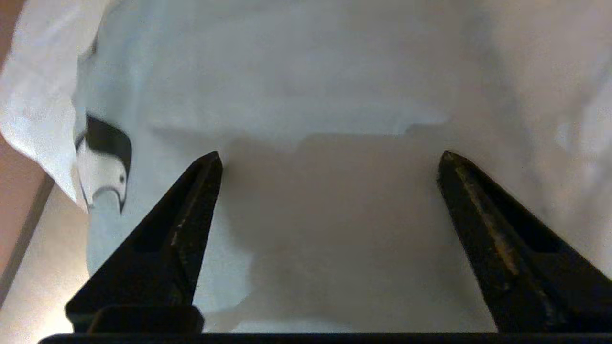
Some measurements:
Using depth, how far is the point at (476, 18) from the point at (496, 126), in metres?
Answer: 0.095 metres
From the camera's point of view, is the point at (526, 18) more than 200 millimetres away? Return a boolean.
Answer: true
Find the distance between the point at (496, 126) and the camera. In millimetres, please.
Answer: 237 millimetres
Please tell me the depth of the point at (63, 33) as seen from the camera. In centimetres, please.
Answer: 46.8 centimetres
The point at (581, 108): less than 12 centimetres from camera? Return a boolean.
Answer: false
